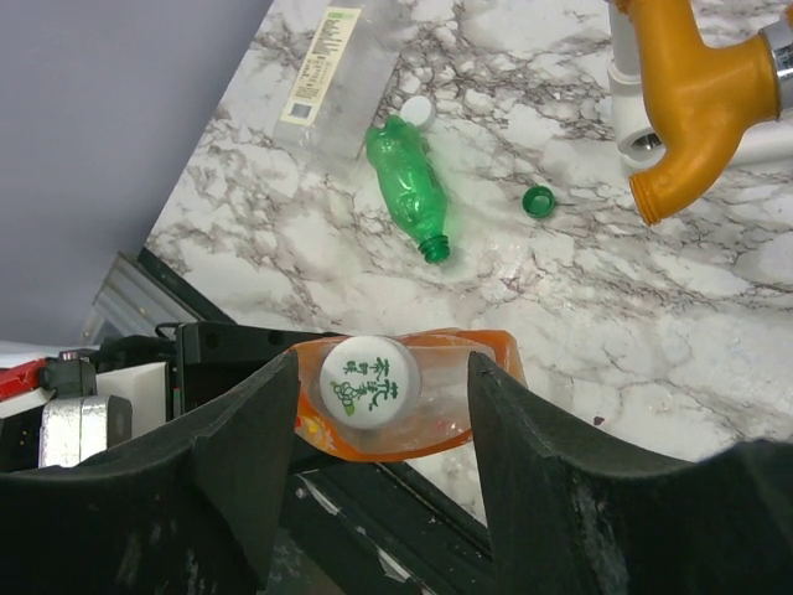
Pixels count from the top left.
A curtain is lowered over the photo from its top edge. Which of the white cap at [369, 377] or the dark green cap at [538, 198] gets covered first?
The dark green cap.
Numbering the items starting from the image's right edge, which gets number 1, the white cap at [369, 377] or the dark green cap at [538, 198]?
The dark green cap.
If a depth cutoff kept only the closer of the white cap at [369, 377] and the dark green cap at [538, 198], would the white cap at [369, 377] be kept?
Yes.
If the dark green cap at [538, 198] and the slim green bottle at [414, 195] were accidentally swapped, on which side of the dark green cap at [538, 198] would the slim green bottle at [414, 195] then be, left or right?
Right.
